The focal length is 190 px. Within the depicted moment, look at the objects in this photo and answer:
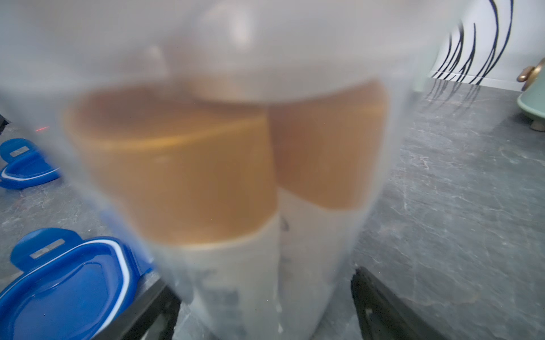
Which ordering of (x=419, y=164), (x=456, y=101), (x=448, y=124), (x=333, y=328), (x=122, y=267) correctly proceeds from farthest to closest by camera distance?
(x=456, y=101) → (x=448, y=124) → (x=419, y=164) → (x=122, y=267) → (x=333, y=328)

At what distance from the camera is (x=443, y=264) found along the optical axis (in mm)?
125

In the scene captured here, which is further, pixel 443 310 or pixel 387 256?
pixel 387 256

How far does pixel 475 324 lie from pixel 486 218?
8.6cm

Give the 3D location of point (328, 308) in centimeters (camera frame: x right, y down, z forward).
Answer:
(3.6, 7.6, 11.1)

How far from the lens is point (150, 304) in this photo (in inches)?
2.78

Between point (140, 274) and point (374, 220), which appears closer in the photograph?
point (140, 274)

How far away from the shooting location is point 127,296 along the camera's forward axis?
0.381 feet

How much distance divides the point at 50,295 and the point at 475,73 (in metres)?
0.659

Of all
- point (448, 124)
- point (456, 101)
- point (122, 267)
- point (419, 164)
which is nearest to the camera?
point (122, 267)

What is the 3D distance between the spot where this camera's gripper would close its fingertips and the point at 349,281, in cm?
6.1

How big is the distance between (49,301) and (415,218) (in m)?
0.262

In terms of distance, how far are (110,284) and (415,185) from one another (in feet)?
0.832

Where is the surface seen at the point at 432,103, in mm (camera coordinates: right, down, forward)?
(267, -98, 305)

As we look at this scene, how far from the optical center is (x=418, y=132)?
0.806 feet

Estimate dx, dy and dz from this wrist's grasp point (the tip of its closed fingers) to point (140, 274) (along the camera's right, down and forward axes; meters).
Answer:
(-0.087, 0.017, 0.035)

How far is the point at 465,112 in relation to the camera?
0.278 metres

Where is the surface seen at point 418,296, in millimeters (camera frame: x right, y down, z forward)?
(90, 71, 113)

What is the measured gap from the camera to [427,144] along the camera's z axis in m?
0.225

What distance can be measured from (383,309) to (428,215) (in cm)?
12.2

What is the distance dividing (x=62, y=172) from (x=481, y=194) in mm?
434

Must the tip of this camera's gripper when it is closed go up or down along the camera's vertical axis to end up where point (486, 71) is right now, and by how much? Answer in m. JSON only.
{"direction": "up", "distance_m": 0.225}

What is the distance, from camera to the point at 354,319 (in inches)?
4.21

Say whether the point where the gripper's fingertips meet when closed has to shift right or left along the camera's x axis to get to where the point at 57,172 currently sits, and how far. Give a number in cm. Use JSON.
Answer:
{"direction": "left", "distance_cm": 24.2}

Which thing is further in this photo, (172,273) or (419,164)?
(419,164)

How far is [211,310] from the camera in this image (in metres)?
0.090

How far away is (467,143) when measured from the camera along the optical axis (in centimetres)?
22.2
